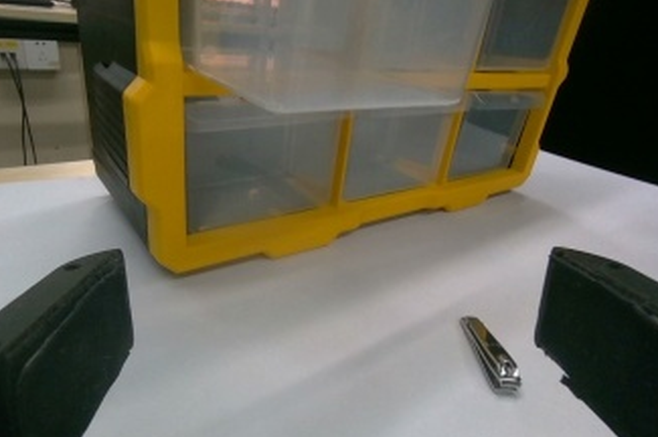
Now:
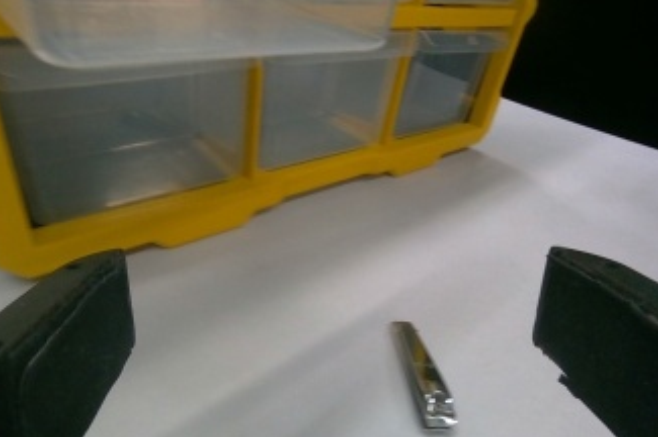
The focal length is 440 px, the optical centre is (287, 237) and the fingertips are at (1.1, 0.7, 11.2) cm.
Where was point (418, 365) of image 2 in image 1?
[486, 345]
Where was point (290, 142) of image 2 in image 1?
[365, 180]
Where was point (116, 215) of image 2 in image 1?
[238, 229]
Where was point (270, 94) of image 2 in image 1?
[355, 140]
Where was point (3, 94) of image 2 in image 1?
[188, 134]
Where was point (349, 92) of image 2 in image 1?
[408, 141]
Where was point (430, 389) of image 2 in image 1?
[499, 359]
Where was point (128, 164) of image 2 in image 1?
[239, 193]
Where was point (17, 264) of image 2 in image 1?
[174, 260]
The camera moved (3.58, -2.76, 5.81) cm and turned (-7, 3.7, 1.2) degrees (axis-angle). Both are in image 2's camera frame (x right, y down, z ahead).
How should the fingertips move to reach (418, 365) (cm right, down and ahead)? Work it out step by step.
In image 1: (486, 345)
Lens distortion: small
With the camera's turn undone = (486, 345) rotated by (7, -3.7, -1.2) degrees = (450, 284)
Shift in y = 284 - 365 = -81 px
Pixels from centre = 284 - 237 = 47 px
Depth = (focal length × move down - pixels from centre × move ahead) / shift = (440 × (-2.76) - 47 × 5.81) / (-81) = (-1214.4 - 273.07) / (-81) = -1487.47 / (-81) = 18.4 cm
Right of the camera = (x - centre x) × depth / focal length = (418 - 287) × 18.4 / 440 = 5.5 cm
Down from the camera = (y - centre y) × depth / focal length = (365 - 237) × 18.4 / 440 = 5.4 cm
Offset = (right, down, depth) - fingertips = (5.5, 5.4, 18.4) - (1.1, 0.7, 11.2) = (4.4, 4.7, 7.2) cm
Is that point where the fingertips would close? no
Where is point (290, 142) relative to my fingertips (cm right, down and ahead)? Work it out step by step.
In image 1: (365, 180)
Lens distortion: small
With the camera's turn undone = (365, 180) rotated by (7, -3.7, -1.2) degrees = (336, 124)
Shift in x = 336 - 290 = 46 px
Pixels from centre = 336 - 287 = 49 px
Depth = (focal length × move right - pixels from centre × move ahead) / shift = (440 × 3.58 - 49 × 5.81) / 46 = (1575.2 - 284.69) / 46 = 1290.51 / 46 = 28.1 cm
Right of the camera = (x - centre x) × depth / focal length = (290 - 287) × 28.1 / 440 = 0.2 cm
Down from the camera = (y - centre y) × depth / focal length = (142 - 237) × 28.1 / 440 = -6.1 cm
Offset = (right, down, depth) - fingertips = (0.2, -6.1, 28.1) - (1.1, 0.7, 11.2) = (-0.9, -6.8, 16.9) cm
Is that point where the fingertips would close? no
